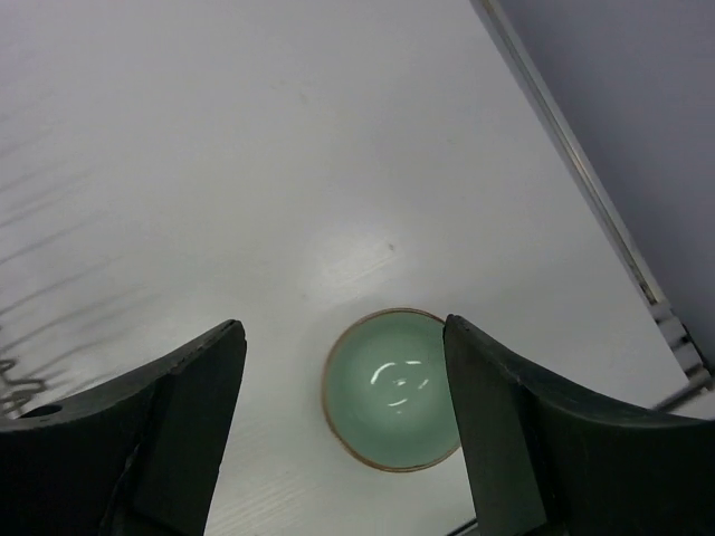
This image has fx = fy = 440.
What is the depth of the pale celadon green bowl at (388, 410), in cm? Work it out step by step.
True size: about 12.1 cm
Edge pixels: (376, 313), (397, 471)
Size in the image = sqrt((397 - 376)^2 + (471 - 313)^2) = 159 px
Distance = focal length * true size / size in the image = 440 * 12.1 / 159 = 33.5 cm
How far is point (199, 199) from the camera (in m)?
0.394
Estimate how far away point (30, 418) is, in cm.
7.2
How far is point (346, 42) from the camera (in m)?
0.426
